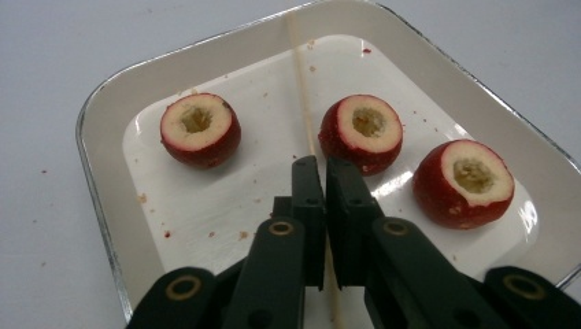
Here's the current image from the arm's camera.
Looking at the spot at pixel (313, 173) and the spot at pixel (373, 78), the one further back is the spot at pixel (373, 78).
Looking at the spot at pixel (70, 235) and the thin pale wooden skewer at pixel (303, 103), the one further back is the thin pale wooden skewer at pixel (303, 103).
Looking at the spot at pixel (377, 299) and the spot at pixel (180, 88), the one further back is the spot at pixel (180, 88).
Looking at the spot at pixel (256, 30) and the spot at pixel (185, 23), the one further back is the spot at pixel (185, 23).
